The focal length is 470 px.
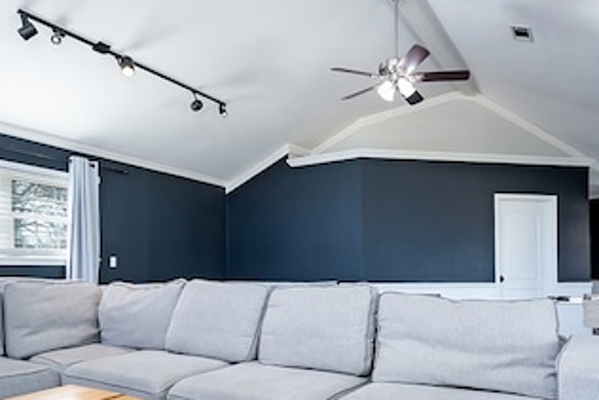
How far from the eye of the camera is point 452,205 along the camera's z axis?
273 inches

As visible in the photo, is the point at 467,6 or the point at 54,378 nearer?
the point at 54,378

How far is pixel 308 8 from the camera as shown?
4.95 m

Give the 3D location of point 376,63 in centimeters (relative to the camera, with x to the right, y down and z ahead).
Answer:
(98, -166, 626)

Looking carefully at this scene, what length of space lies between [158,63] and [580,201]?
20.0 ft

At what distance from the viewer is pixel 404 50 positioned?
6.01 metres

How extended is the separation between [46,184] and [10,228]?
64 centimetres

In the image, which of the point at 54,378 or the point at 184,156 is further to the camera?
the point at 184,156

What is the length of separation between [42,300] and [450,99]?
5.99 meters

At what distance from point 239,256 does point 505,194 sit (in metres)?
4.23

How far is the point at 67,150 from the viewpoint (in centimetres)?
563

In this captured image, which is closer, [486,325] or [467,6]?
[486,325]

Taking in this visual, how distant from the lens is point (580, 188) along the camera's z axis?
703 centimetres

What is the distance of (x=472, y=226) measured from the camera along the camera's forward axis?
6886 mm

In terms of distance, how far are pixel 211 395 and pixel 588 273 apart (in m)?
6.67

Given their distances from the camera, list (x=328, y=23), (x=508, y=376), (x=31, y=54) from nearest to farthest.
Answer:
(x=508, y=376), (x=31, y=54), (x=328, y=23)

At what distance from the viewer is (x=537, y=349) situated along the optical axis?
2.04m

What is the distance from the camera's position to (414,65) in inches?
175

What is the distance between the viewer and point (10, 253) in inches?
195

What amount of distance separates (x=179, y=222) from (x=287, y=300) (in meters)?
4.57

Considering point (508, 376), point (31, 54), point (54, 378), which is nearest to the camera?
point (508, 376)

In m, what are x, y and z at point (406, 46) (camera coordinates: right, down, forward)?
(1.30, -1.79, 5.99)

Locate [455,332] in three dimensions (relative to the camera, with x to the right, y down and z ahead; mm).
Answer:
(767, 661, 2236)
